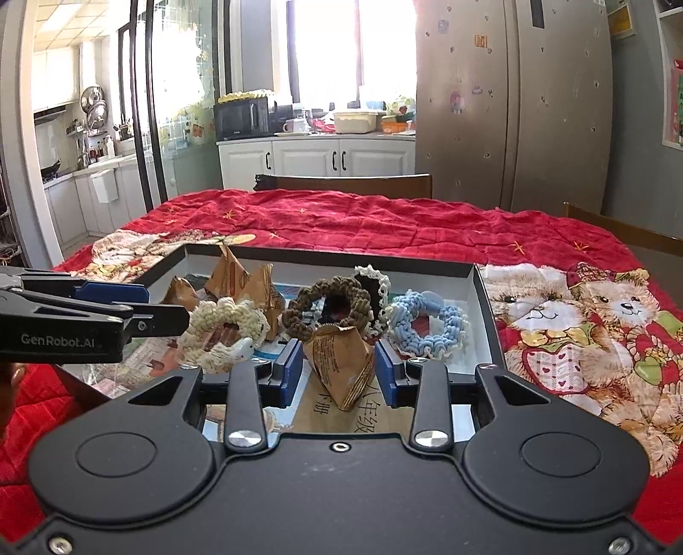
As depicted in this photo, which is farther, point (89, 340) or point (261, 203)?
point (261, 203)

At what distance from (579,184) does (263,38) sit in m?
2.264

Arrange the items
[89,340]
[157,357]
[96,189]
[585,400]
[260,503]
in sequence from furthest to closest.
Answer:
[96,189] → [157,357] → [585,400] → [89,340] → [260,503]

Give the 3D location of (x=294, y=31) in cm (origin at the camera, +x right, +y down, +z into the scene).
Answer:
(-33.4, -178.0, 189.0)

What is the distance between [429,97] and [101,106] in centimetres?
366.8

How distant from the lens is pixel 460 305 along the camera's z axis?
26.9cm

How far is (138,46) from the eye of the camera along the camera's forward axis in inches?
48.05

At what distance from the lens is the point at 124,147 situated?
2749 mm

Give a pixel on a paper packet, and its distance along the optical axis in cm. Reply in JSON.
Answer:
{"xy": [342, 363], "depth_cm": 18.7}

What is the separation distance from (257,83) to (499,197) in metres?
1.905

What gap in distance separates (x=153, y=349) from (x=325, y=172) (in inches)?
67.55

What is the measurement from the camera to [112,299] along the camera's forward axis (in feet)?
0.556

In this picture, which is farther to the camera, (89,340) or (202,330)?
(202,330)

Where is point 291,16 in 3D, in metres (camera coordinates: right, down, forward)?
(-0.362, -1.909, 1.828)

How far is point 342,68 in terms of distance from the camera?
6.328ft

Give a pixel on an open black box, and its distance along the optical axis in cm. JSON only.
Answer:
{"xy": [342, 256], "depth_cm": 30.4}

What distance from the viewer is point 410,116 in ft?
5.477

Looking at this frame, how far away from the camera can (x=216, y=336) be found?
0.752 ft

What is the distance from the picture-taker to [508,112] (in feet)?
3.457
